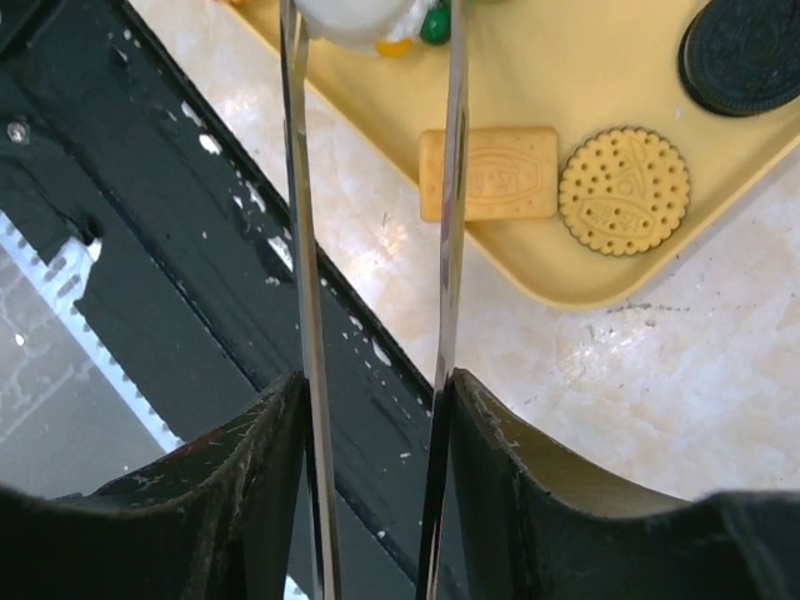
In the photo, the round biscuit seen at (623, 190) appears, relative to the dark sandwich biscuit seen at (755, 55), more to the left.
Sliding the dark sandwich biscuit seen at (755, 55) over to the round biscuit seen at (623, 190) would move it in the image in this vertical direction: down.
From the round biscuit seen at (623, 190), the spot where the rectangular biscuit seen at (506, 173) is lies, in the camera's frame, 4.5 cm to the left, 0.7 cm up and 0.3 cm forward.
